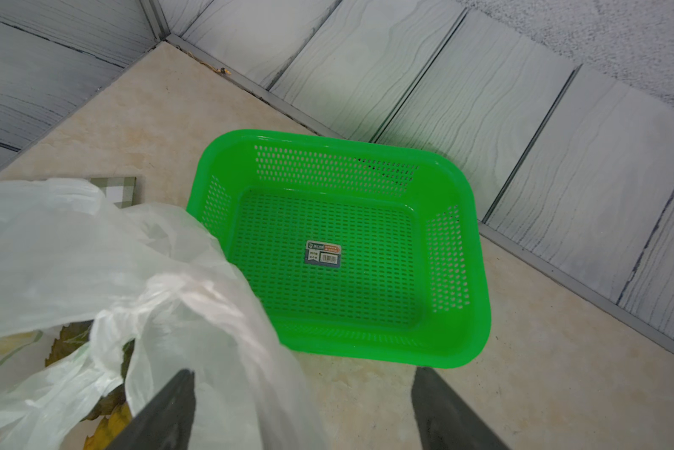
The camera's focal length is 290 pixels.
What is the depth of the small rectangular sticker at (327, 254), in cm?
45.6
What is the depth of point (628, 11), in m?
0.28
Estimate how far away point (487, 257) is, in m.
0.45
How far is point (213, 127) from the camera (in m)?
0.52
